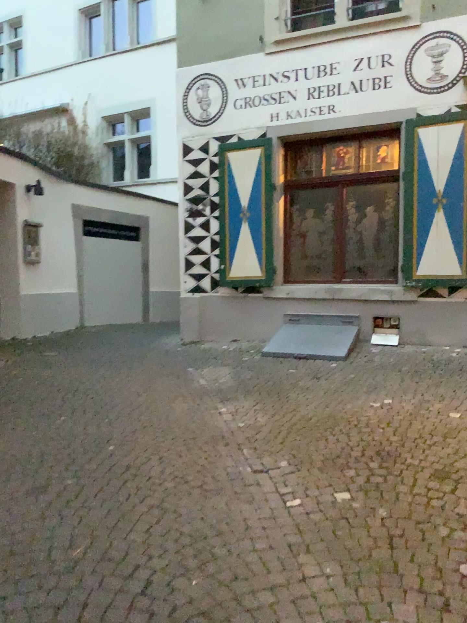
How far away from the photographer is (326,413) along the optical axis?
3.97m

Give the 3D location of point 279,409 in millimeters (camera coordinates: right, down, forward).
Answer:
(383, 845, 4184)

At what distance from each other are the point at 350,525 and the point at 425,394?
2.11 metres

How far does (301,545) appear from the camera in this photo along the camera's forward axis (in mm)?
2250

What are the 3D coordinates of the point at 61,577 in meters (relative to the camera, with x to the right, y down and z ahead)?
(-0.65, 1.02, 1.94)

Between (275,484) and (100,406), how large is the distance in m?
1.84

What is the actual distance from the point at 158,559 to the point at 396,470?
4.95 feet

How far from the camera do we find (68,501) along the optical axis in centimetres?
252

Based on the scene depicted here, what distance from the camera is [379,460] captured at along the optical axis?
309 cm

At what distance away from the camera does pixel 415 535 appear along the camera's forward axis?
2.30 m

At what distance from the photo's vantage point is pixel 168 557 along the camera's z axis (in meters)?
2.11

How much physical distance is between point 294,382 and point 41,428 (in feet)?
7.77

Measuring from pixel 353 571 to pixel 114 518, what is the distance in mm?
1081

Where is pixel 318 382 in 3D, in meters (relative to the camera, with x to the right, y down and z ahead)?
(0.81, 0.73, 4.88)

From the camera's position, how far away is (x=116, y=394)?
4.52 meters

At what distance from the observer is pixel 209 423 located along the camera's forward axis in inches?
152

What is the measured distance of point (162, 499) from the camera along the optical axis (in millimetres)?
2617
